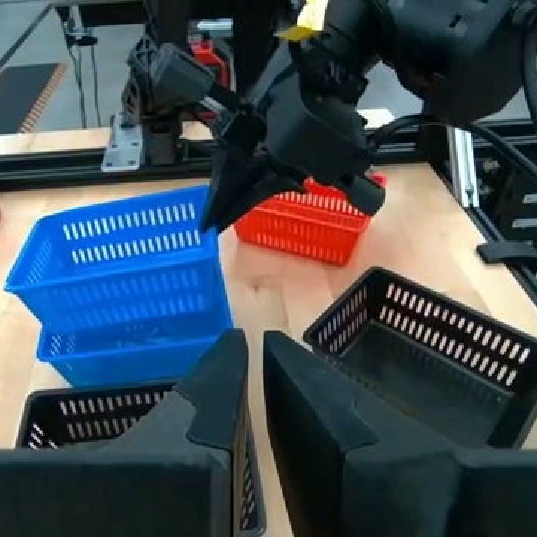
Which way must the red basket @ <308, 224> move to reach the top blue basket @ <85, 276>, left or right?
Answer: Left.
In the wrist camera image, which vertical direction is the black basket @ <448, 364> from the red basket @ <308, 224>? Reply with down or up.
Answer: Down.
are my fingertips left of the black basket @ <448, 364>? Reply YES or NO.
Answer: YES.
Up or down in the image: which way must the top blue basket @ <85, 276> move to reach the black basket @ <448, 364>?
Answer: Down.
